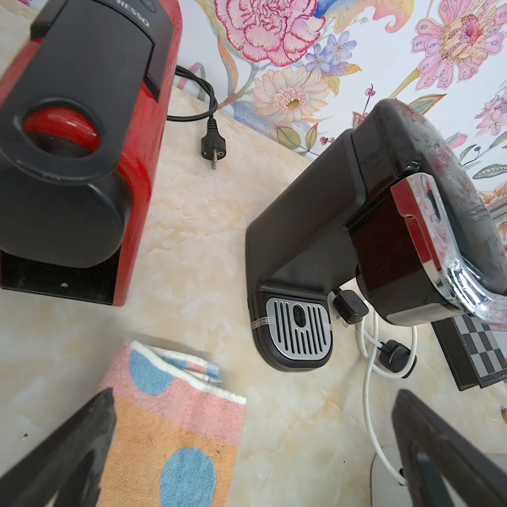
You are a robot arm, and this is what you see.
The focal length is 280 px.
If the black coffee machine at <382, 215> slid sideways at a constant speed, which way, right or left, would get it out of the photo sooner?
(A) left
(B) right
B
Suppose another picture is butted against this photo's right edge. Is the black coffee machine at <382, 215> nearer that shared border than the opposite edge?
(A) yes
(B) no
A
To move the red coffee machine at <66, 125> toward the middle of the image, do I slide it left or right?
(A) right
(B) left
A
